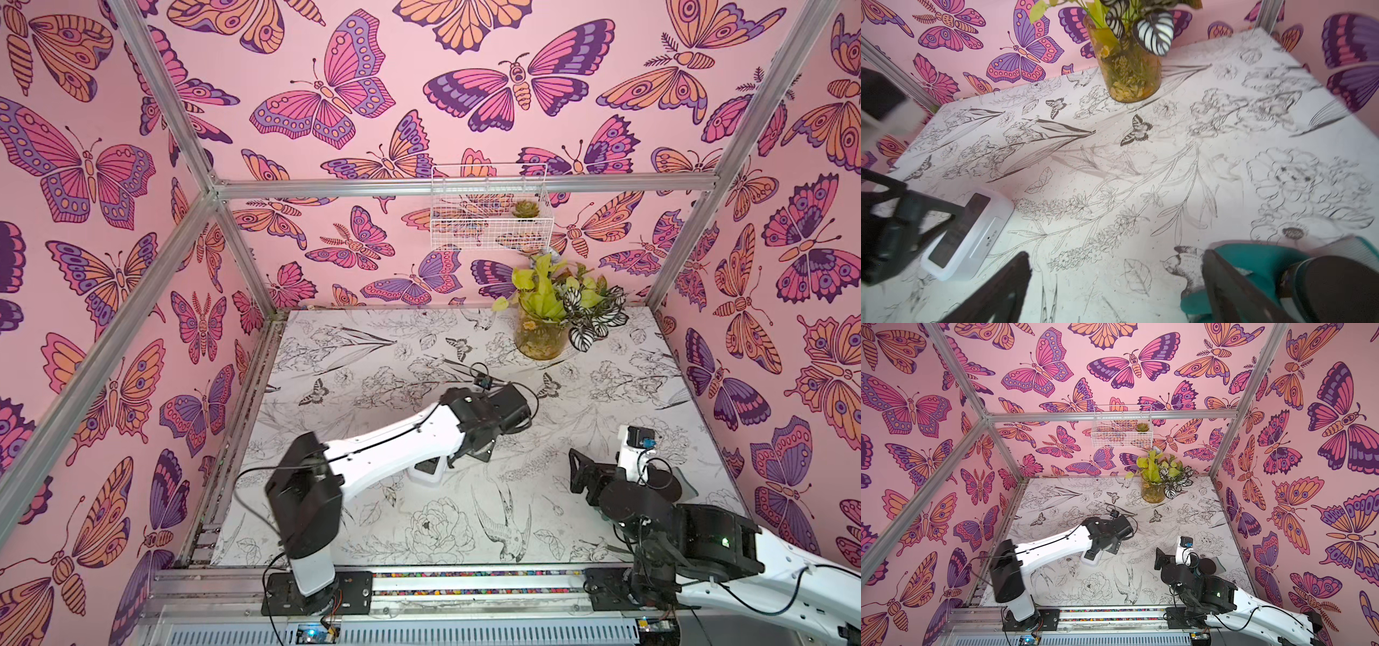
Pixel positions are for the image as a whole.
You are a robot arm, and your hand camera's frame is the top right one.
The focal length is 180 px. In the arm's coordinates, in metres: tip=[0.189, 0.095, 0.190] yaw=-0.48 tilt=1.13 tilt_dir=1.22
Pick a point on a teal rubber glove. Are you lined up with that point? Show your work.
Teal rubber glove: pixel (1253, 260)
Where the gripper would land if lowered vertically: (1153, 289)
Offset right in the image: about 0.122 m
Offset up in the image: about 0.024 m
Image right, in the arm's axes = (cos(yaw), sin(yaw)) = (cos(-0.48), sin(-0.48)) = (0.887, -0.462)
Image up, in the arm's axes = (-sin(yaw), cos(yaw)) = (0.462, 0.887)
Move = offset right * image right + offset up * image up = 0.122 * (0.887, -0.462) + 0.024 * (0.462, 0.887) = (0.119, -0.035) m
Goal = tip + move = (0.189, 0.095) + (0.119, -0.035) = (0.308, 0.060) m
Distance to move = sqrt(0.119^2 + (-0.035)^2) = 0.124 m
Lined up (within 0.02 m)? 0.124 >= 0.02, so no
